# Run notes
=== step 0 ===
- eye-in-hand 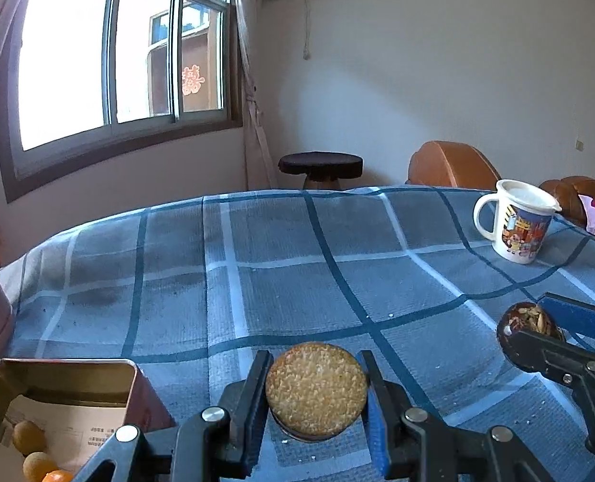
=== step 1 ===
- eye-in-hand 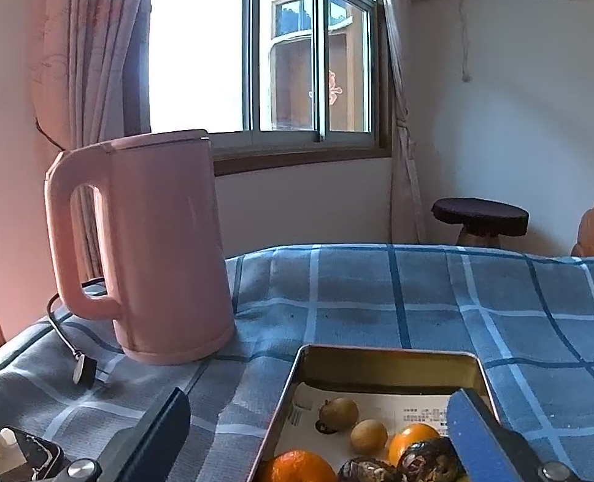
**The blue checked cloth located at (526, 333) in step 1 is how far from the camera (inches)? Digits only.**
14.6

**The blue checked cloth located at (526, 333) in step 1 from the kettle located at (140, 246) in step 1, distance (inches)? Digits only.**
16.8

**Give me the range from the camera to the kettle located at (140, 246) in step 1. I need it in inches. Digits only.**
13.1

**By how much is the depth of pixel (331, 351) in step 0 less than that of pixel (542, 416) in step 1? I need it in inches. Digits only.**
5.8

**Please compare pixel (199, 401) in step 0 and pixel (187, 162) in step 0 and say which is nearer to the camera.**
pixel (199, 401) in step 0

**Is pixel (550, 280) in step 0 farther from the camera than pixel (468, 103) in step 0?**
no

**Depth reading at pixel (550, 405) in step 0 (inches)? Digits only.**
5.0

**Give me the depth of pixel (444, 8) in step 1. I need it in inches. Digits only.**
88.3

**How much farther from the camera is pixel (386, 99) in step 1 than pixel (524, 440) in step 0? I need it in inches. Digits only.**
89.4

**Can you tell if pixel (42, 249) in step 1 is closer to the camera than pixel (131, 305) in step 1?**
no

